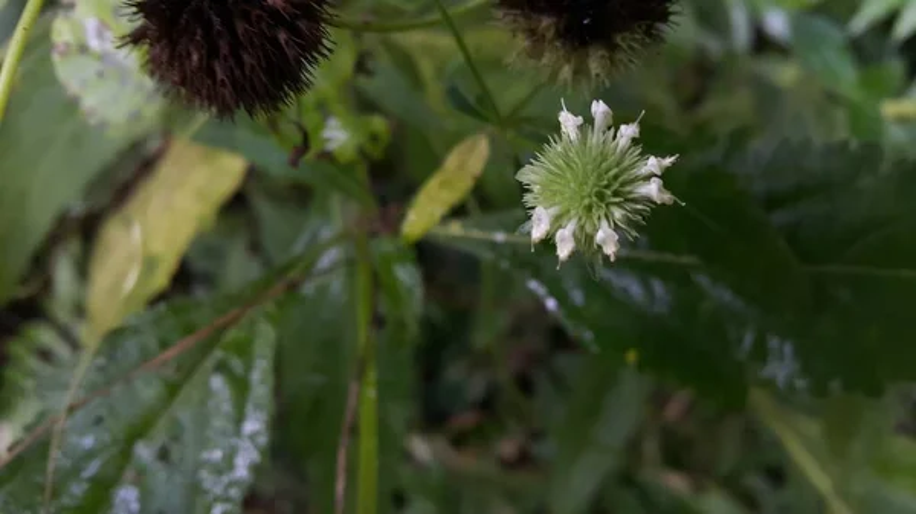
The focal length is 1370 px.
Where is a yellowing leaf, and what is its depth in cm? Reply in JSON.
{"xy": [156, 231], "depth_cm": 27.1}
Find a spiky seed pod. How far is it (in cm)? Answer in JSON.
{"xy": [593, 185], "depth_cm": 16.8}
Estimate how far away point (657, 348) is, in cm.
23.1
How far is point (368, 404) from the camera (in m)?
0.239
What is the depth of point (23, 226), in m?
0.289
